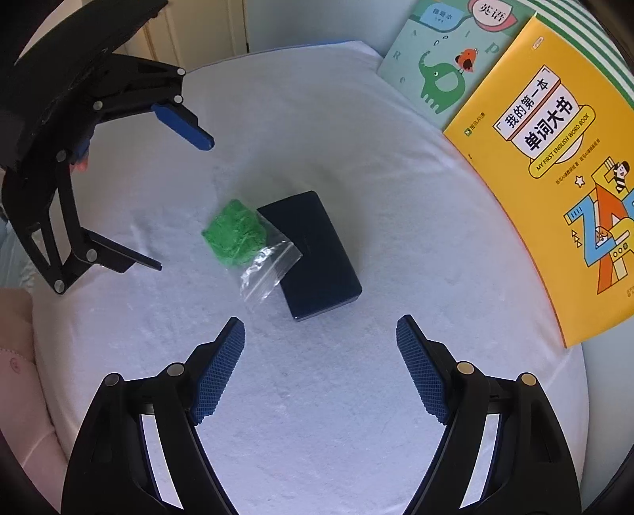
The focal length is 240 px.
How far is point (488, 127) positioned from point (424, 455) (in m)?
0.342

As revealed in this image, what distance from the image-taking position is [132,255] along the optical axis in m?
0.112

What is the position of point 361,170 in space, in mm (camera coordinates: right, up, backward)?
(42, 87, -226)

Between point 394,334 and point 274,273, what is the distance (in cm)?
9.8

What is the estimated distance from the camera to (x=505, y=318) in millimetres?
176

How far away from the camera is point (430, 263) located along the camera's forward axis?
0.193 metres

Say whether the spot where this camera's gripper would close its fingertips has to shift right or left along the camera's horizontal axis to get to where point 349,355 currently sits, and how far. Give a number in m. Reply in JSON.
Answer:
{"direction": "right", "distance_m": 0.020}

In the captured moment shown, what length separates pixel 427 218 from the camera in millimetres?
209

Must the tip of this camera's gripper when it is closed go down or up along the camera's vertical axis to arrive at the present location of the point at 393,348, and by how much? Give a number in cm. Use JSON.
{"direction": "down", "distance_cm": 2.9}

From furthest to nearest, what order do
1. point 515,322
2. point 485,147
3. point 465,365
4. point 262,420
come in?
point 485,147 > point 515,322 > point 262,420 > point 465,365

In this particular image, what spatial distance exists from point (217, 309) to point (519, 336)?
275 millimetres

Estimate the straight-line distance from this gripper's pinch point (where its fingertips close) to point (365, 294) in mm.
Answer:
62

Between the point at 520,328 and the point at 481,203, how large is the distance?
142 millimetres

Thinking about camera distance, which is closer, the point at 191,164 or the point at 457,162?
the point at 191,164

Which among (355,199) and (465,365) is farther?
(355,199)

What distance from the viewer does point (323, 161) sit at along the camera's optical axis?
228 mm

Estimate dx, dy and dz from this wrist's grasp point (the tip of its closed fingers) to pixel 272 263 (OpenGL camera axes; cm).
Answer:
(-3.3, 3.4, -3.1)

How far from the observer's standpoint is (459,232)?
207mm

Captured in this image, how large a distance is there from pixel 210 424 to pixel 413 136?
35.6cm

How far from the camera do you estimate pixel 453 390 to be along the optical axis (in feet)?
0.207

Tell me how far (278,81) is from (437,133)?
24.2cm

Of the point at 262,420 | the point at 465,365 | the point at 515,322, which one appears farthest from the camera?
the point at 515,322

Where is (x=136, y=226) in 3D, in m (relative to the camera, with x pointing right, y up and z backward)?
(-0.183, 0.034, -0.191)

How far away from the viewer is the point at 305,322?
17.0 centimetres

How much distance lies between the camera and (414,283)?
0.608 feet

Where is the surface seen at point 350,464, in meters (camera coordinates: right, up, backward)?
(0.022, -0.149, -0.129)

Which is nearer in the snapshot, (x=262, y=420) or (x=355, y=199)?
(x=262, y=420)
